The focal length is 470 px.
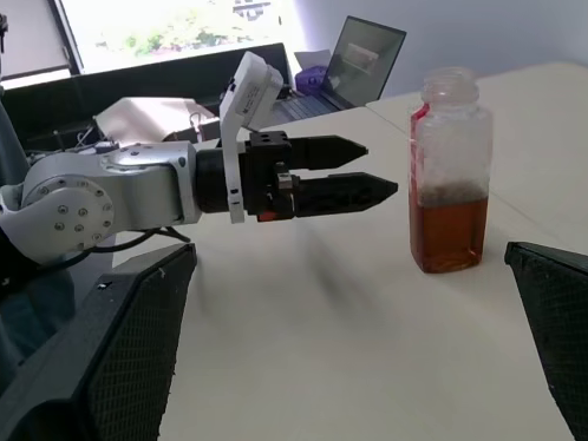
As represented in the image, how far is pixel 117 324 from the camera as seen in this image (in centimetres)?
6.7

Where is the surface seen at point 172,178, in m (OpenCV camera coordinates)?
(-0.083, -0.029, 0.321)

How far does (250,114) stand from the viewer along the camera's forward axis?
0.32 m

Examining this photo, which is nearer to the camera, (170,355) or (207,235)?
(170,355)

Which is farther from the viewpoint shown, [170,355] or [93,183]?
[93,183]

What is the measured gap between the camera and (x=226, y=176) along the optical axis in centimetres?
31.9

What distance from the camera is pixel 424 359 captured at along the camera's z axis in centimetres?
30.3

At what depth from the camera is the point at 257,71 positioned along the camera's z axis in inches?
12.01

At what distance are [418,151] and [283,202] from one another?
0.10 meters

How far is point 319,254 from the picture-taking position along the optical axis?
1.363 ft

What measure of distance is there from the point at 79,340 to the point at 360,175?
292mm

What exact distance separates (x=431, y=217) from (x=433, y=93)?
9.0cm

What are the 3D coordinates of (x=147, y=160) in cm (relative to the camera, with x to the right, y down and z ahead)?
(-10.0, -4.1, 31.8)

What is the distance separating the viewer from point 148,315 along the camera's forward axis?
75mm

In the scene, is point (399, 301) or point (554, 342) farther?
point (399, 301)

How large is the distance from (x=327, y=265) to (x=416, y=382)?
0.14 metres

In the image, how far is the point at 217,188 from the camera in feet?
1.07

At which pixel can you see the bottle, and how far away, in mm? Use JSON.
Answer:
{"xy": [450, 184], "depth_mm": 330}
